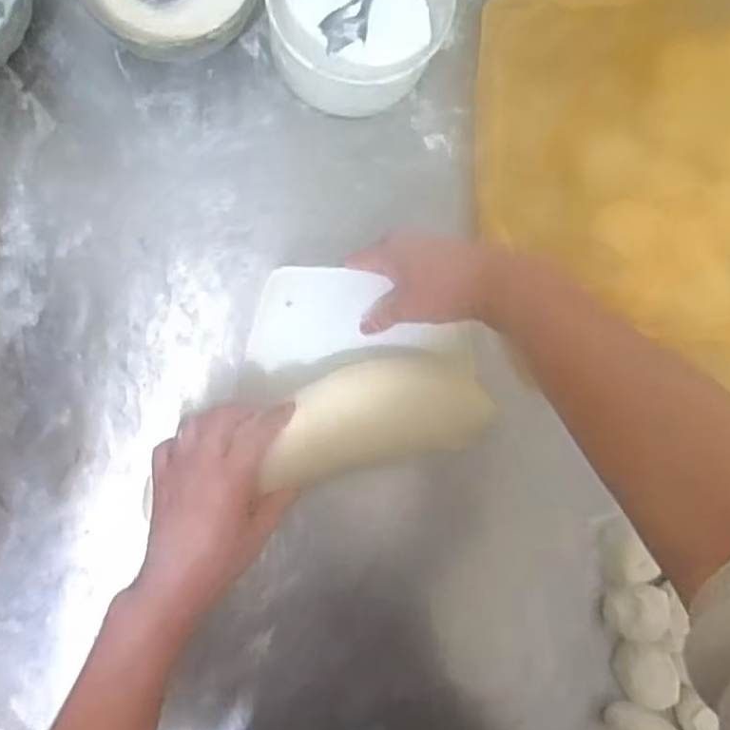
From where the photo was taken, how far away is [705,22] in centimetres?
58.3

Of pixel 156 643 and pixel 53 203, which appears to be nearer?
pixel 156 643

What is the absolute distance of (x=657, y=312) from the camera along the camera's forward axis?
58.4 cm

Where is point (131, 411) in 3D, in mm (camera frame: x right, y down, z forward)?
(-188, 38, 511)

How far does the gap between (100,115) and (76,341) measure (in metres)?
0.184

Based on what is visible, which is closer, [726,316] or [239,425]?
[239,425]

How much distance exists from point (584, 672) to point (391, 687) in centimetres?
16.5

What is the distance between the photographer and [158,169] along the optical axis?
1.779 ft

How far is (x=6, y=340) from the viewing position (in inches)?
19.79

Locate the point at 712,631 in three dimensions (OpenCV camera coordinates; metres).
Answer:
(0.141, 0.111, 0.281)

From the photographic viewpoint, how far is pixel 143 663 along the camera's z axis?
362 mm

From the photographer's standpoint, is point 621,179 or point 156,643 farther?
point 621,179

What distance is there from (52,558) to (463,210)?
43.7cm

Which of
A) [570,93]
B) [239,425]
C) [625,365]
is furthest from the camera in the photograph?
[570,93]

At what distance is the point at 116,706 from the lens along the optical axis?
34.5 centimetres

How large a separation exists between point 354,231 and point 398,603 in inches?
12.20

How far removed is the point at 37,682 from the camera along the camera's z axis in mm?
477

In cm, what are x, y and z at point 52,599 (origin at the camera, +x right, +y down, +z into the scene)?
(-24.8, 18.6, 48.4)

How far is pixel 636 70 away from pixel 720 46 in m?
0.061

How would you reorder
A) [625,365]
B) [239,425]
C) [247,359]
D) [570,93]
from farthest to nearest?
[570,93]
[247,359]
[239,425]
[625,365]

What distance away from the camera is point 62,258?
0.522 meters

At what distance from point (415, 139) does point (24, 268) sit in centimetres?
33.5

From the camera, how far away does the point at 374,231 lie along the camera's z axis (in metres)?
0.559
